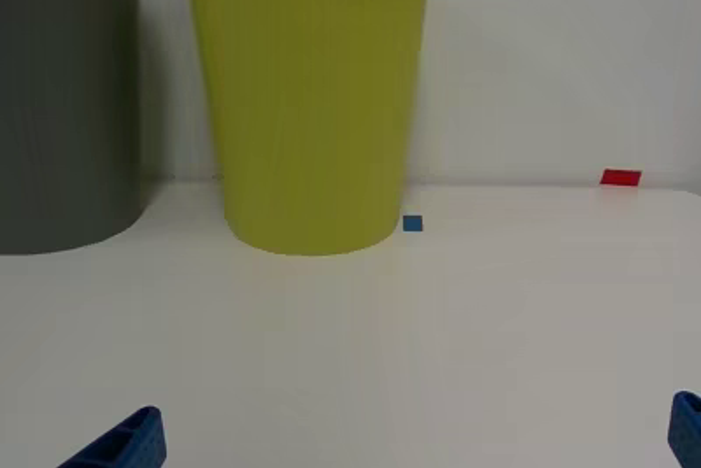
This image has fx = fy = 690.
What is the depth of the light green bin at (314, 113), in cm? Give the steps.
Actual size ≈ 17.1 cm
Edges: (209, 110), (414, 113)
Apparent size = √((414 − 209)² + (113 − 110)²) = 205 px
Distance = focal length × actual size ÷ apparent size = 690 × 17.1 ÷ 205 = 57.6 cm
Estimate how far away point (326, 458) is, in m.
0.366
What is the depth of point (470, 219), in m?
0.673
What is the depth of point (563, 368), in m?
0.450
